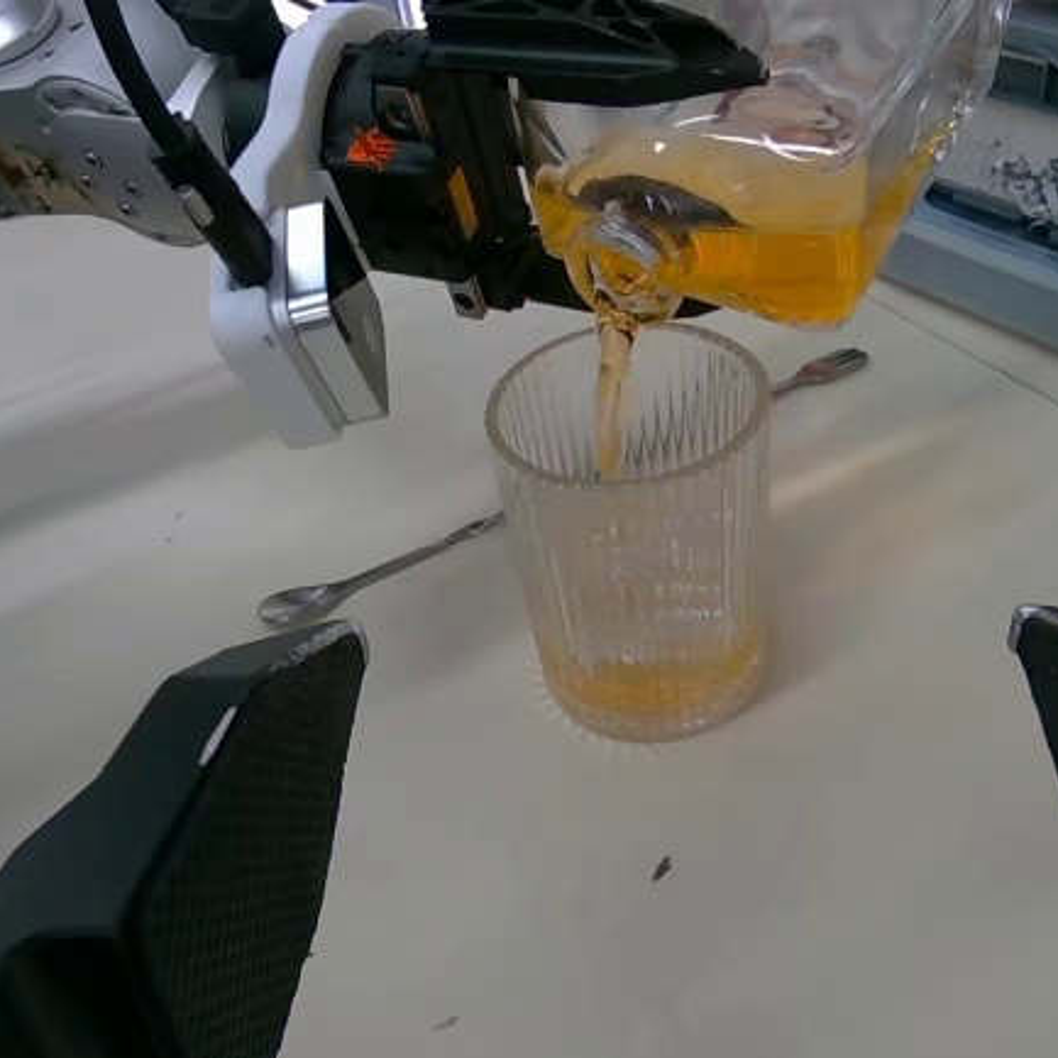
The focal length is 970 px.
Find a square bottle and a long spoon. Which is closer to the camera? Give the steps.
Square bottle: at (758, 174), depth ≈ 20.0 cm
Long spoon: at (463, 541), depth ≈ 33.7 cm
Compare the depths: 20.0 < 33.7
Closer: square bottle
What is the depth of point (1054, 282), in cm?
36.0
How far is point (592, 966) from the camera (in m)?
0.23
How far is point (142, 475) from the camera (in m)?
0.38
